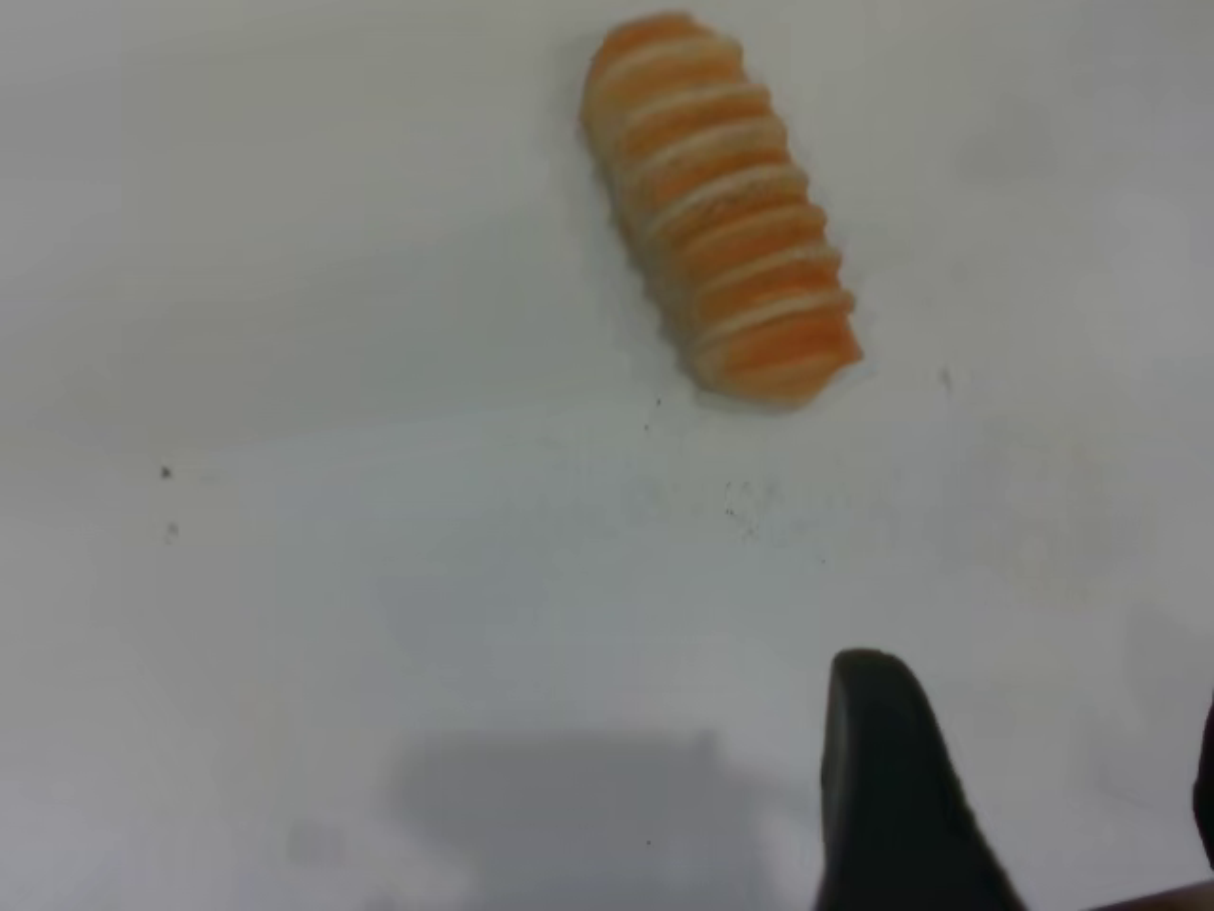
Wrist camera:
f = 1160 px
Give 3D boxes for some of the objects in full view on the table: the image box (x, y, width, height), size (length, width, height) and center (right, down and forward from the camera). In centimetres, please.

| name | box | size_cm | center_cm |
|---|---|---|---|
| orange striped bread | [582, 13, 281, 391] | [14.4, 6.1, 4.2] | [3.7, -8.3, 40.6] |

